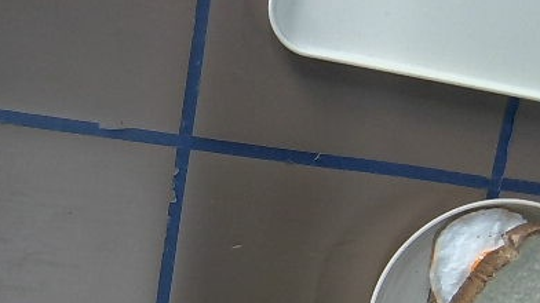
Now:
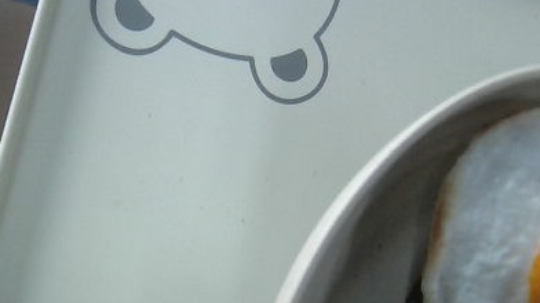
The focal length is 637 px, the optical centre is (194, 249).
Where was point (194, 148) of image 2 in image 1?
out of view
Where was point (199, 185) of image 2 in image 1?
out of view
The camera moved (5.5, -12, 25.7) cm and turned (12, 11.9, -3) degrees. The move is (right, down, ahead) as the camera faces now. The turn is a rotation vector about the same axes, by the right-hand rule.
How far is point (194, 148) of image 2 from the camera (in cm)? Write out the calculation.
Match in image 1: out of view, so can't triangulate
Depth by eye ≈ 25.2 cm
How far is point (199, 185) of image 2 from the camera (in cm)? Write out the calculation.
Match in image 1: out of view, so can't triangulate
Depth by eye ≈ 25.3 cm
